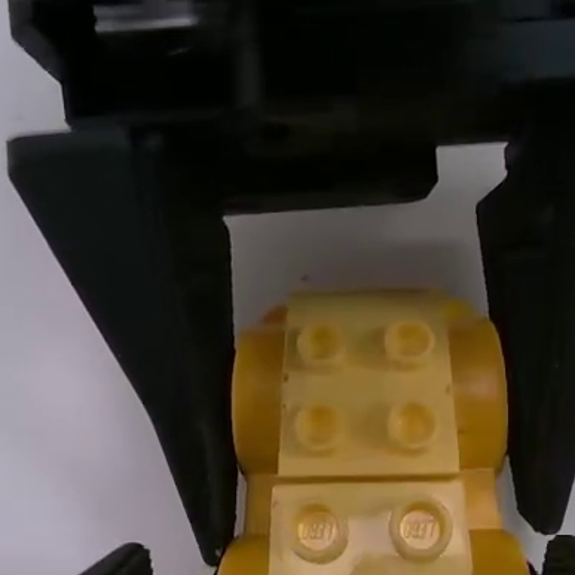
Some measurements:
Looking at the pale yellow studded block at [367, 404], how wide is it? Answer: 3.1 cm, roughly.
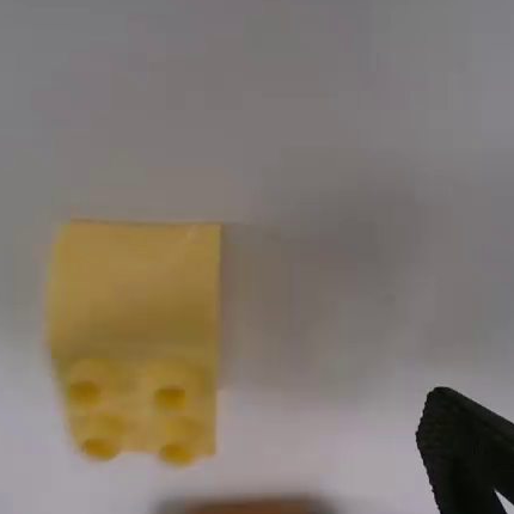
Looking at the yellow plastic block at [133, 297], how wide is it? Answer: 3.1 cm, roughly.
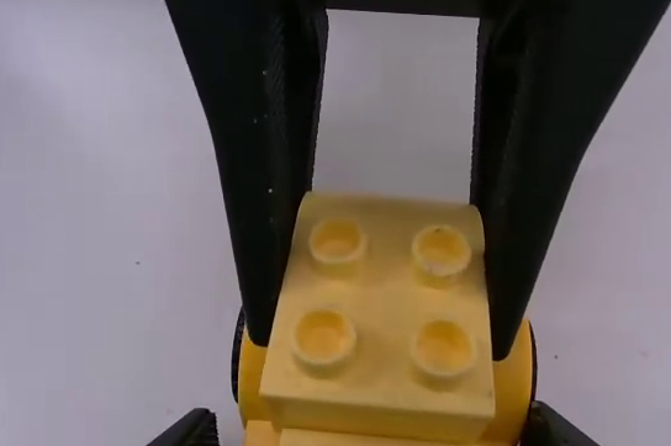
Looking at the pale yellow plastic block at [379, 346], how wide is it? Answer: 3.2 cm, roughly.
